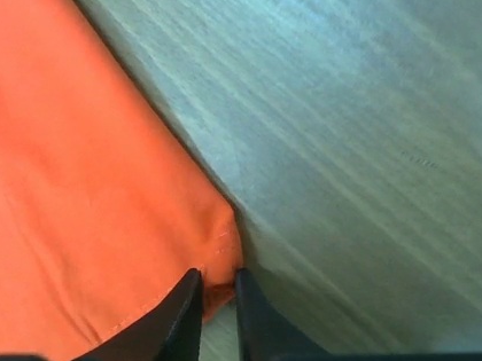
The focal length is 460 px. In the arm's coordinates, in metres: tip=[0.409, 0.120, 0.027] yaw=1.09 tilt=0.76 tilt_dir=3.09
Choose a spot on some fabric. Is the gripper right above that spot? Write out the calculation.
Fabric: at (39, 211)
Spot straight below the gripper: (222, 276)
Offset right in the image ≈ -0.082 m
Offset up in the image ≈ 0.017 m
Image right, in the arm's axes = (cos(yaw), sin(yaw)) = (cos(1.09), sin(1.09)) = (0.462, 0.887)
Image up, in the arm's axes = (-sin(yaw), cos(yaw)) = (-0.887, 0.462)
Move = offset right × image right + offset up × image up = -0.082 × (0.462, 0.887) + 0.017 × (-0.887, 0.462) = (-0.053, -0.065) m
Goal = tip + move = (0.409, 0.120) + (-0.053, -0.065) = (0.356, 0.055) m
Length of the move = √((-0.053)² + (-0.065)²) = 0.084 m
Lined up (within 0.02 m)? 0.084 ≥ 0.02, so no
